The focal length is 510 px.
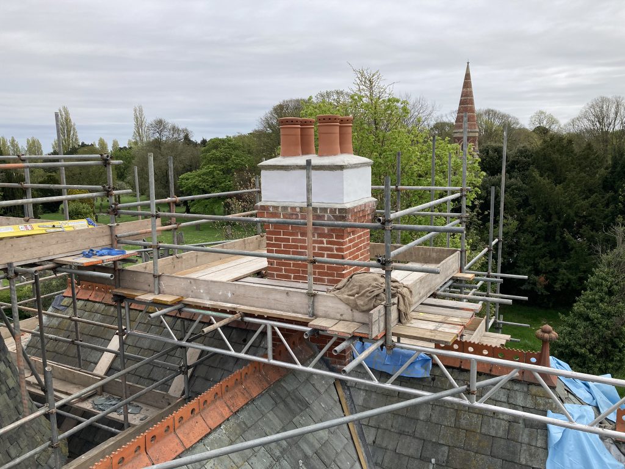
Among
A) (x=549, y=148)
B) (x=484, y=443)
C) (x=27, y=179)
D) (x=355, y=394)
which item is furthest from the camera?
(x=549, y=148)

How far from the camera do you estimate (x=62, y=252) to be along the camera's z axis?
6379 millimetres

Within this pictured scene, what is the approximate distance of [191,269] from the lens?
798 centimetres

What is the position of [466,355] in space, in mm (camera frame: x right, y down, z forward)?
(1455, 1138, 4855)

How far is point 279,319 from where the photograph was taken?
6.96m

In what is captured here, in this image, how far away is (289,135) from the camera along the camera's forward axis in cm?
700

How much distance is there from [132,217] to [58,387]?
4118cm

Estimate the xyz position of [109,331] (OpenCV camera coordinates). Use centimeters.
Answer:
(-372, 178, 943)

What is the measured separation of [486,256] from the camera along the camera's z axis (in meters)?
27.1

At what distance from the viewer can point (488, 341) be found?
10.1 metres

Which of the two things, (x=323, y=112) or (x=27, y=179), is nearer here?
(x=27, y=179)

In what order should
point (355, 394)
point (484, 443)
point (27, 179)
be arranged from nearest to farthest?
point (484, 443)
point (355, 394)
point (27, 179)

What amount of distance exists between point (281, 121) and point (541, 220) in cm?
2612

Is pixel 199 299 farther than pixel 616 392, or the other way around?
pixel 616 392

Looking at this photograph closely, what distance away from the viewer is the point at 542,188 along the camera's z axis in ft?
96.2

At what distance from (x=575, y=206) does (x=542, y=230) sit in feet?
7.03

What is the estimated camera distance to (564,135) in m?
36.4

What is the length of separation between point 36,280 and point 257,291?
3.19 meters

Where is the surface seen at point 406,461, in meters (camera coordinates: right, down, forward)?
(1.17, 2.82, 6.38)

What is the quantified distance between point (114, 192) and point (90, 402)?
11.3 feet

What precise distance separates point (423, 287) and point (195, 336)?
3.04m

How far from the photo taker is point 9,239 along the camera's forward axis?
575 cm

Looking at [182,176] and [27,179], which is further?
[182,176]
